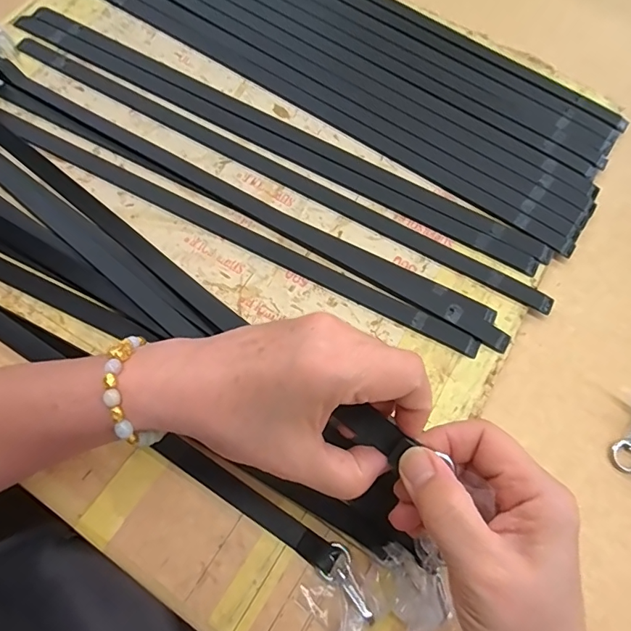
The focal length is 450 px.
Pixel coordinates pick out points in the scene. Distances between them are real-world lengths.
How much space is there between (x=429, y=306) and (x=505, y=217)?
0.11 metres

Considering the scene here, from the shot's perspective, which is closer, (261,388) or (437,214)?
(261,388)

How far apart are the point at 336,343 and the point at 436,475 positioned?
0.252 feet

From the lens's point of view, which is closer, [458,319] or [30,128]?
[458,319]

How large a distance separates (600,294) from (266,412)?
1.017 feet

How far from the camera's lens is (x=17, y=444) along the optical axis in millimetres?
237

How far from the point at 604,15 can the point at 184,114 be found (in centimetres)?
43.0

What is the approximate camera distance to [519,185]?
0.39 m

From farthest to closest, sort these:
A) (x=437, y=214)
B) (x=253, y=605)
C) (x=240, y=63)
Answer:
(x=240, y=63)
(x=437, y=214)
(x=253, y=605)

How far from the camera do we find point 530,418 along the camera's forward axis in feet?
1.09

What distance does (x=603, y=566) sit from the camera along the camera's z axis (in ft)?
0.99

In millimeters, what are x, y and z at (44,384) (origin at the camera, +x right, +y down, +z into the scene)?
(-143, 36, 238)

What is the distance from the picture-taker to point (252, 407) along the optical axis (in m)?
0.20

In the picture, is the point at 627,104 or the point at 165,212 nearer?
the point at 165,212

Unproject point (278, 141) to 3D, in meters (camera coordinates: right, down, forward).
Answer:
(-0.032, -0.152, 0.394)

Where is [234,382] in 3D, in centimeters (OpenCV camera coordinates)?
(-3.7, 3.0, 20.4)

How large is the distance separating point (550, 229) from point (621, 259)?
6.5 cm

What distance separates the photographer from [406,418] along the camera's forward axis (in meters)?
0.22

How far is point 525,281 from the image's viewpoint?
0.36m

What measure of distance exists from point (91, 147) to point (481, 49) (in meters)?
0.37

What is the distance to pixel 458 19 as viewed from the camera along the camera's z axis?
45.1 cm

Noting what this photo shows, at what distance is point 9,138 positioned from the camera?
14.91 inches

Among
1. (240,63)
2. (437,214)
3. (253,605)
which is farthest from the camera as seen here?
(240,63)
